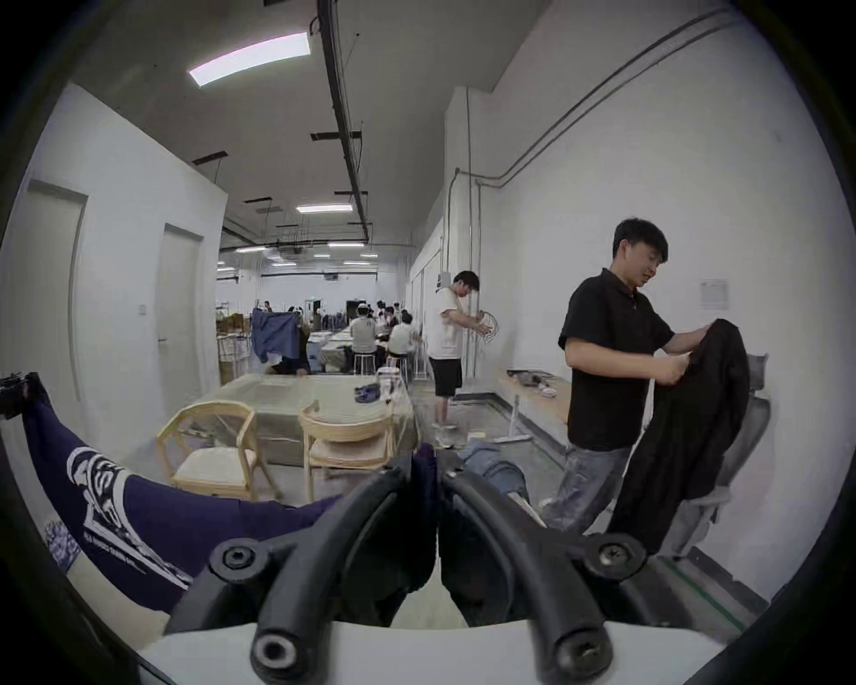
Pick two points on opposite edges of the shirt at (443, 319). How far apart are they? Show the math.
True size ≈ 70.9 cm
Opposite edges: (443, 288), (443, 358)
Size in pixels = 358 - 288 = 70 px
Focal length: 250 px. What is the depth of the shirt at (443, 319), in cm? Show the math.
Distance = focal length × true size / size in pixels = 250 × 70.9 / 70 = 253.2 cm
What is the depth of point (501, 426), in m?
2.792
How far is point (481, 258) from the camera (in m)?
3.370
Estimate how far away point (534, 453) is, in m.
2.229
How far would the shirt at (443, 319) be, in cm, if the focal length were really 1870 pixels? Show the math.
Distance = focal length × true size / size in pixels = 1870 × 70.9 / 70 = 1894.0 cm
